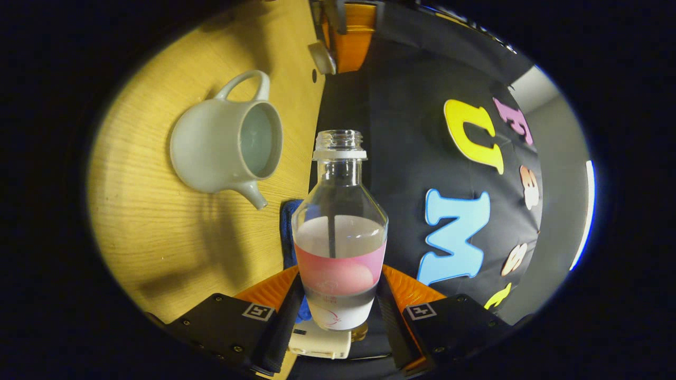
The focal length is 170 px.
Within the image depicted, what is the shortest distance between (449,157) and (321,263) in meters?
0.542

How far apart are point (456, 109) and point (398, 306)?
27.57 inches

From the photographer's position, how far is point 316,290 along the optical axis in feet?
0.282

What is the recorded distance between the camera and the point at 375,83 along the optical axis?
0.458 metres

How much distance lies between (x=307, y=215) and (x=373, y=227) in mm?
34

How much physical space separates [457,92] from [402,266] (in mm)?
789

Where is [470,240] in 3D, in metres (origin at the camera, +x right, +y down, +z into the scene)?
(0.453, 0.179, 0.426)

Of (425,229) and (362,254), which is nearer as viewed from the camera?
(362,254)

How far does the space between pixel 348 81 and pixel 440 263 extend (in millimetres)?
766

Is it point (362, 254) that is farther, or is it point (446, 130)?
point (446, 130)

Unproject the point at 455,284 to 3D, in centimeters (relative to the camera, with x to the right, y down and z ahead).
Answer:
(43.3, 38.0, 42.0)

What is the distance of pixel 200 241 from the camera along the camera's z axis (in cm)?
12.7

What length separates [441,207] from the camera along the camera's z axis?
1.432 ft

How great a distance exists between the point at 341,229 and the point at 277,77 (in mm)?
350

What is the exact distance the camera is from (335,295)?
0.082 meters

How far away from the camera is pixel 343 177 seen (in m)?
0.086

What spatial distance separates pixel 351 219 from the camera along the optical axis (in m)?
0.079

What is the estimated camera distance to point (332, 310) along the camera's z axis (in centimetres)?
8.8

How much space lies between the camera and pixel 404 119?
456 mm

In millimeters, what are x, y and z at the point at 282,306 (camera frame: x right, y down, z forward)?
(-31, 70, 68)
